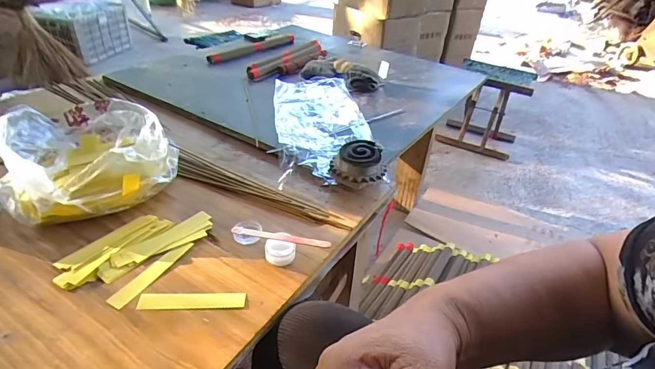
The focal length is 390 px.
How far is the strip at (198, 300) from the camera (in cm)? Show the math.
Opposite edges: (137, 302), (246, 300)
True size ≈ 11.9 cm
Apparent size = √((246 − 137)² + (302 − 300)²) = 109 px
Depth = focal length × true size ÷ apparent size = 390 × 11.9 ÷ 109 = 42.6 cm
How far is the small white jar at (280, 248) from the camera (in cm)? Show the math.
Opposite edges: (280, 232), (280, 266)
True size ≈ 4.3 cm
Apparent size = 266 − 232 = 34 px
Depth = focal length × true size ÷ apparent size = 390 × 4.3 ÷ 34 = 49.3 cm
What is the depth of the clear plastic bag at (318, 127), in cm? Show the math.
Opposite edges: (330, 78), (330, 184)
True size ≈ 21.1 cm
Apparent size = 184 − 78 = 106 px
Depth = focal length × true size ÷ apparent size = 390 × 21.1 ÷ 106 = 77.6 cm
